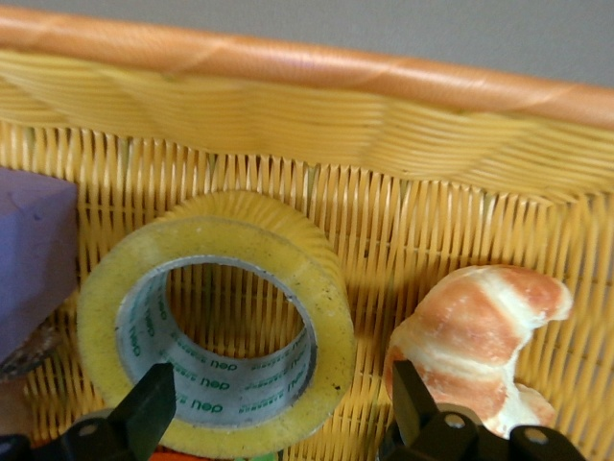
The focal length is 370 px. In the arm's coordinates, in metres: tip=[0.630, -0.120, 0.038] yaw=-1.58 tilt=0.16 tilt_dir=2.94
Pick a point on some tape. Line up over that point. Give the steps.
Tape: pixel (250, 407)
Spot straight below the gripper: (290, 326)
Error right in the picture ≈ -0.017 m
Error up in the picture ≈ -0.024 m
Picture right, in the arm's axes = (cos(yaw), sin(yaw)) = (cos(-1.58), sin(-1.58)) = (-0.009, -1.000)
Picture up, in the arm's axes = (-sin(yaw), cos(yaw)) = (1.000, -0.009)
Move = error right × picture right + error up × picture up = -0.017 × (-0.009, -1.000) + (-0.024) × (1.000, -0.009) = (-0.024, 0.017) m
Goal = tip + move = (0.630, -0.120) + (-0.024, 0.017) = (0.606, -0.103) m
Distance to move = √((-0.024)² + 0.017²) = 0.029 m
Lined up already (within 0.02 m)? 0.029 ≥ 0.02, so no
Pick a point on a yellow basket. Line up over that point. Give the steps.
Yellow basket: pixel (432, 168)
Spot straight below the gripper: (290, 326)
Error right in the picture ≈ 0.063 m
Error up in the picture ≈ 0.085 m
Picture right, in the arm's axes = (cos(yaw), sin(yaw)) = (cos(-1.58), sin(-1.58)) = (-0.009, -1.000)
Picture up, in the arm's axes = (-sin(yaw), cos(yaw)) = (1.000, -0.009)
Move = error right × picture right + error up × picture up = 0.063 × (-0.009, -1.000) + 0.085 × (1.000, -0.009) = (0.084, -0.064) m
Goal = tip + move = (0.630, -0.120) + (0.084, -0.064) = (0.714, -0.184) m
Distance to move = √(0.084² + (-0.064)²) = 0.106 m
Lined up already (within 0.02 m)? 0.106 ≥ 0.02, so no
